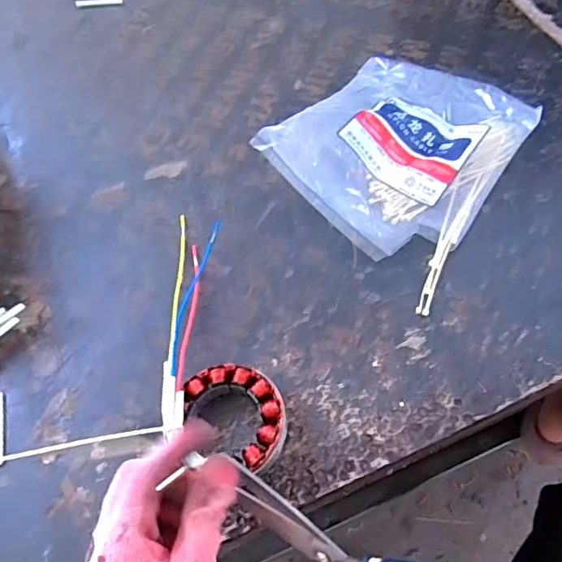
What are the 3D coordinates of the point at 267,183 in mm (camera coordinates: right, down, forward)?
(-11, -100, 525)

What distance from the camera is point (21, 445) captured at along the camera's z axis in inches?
16.20

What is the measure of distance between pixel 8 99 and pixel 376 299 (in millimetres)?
509

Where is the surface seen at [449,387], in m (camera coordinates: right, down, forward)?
(0.135, 0.085, 0.393)

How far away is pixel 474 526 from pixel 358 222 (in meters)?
0.637

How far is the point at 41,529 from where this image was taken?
0.376 metres

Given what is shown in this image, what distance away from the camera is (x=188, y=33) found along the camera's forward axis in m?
0.676

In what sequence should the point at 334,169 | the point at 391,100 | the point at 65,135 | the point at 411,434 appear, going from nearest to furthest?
the point at 411,434 < the point at 334,169 < the point at 391,100 < the point at 65,135

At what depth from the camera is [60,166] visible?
569mm

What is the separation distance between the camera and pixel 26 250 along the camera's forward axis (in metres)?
0.515

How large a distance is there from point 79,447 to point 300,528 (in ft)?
0.636

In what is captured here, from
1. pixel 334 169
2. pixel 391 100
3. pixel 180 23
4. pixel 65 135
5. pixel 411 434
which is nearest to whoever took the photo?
pixel 411 434

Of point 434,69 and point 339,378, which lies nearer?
point 339,378

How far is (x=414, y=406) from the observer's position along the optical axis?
1.280 feet

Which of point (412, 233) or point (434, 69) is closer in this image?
point (412, 233)

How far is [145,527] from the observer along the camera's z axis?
273 mm

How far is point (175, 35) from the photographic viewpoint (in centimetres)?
67.6

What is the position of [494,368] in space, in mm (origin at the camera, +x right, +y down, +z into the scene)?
(173, 70, 397)

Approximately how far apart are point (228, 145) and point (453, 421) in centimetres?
36.3

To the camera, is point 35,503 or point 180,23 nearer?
point 35,503

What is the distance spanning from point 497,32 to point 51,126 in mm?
536

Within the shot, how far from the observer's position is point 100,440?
40.7 centimetres

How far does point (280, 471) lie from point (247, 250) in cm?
20.2
